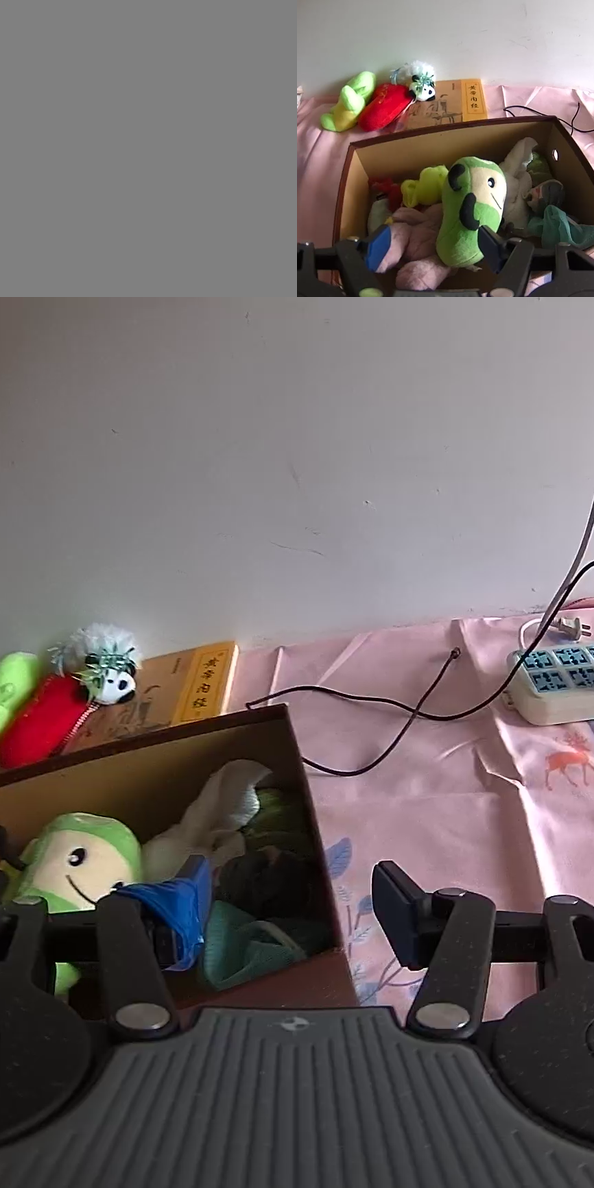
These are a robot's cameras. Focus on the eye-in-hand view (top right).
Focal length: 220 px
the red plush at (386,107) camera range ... 47.2 cm
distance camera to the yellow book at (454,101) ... 50.8 cm
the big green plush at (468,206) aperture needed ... 6.2 cm
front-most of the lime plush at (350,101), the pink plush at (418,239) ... the pink plush
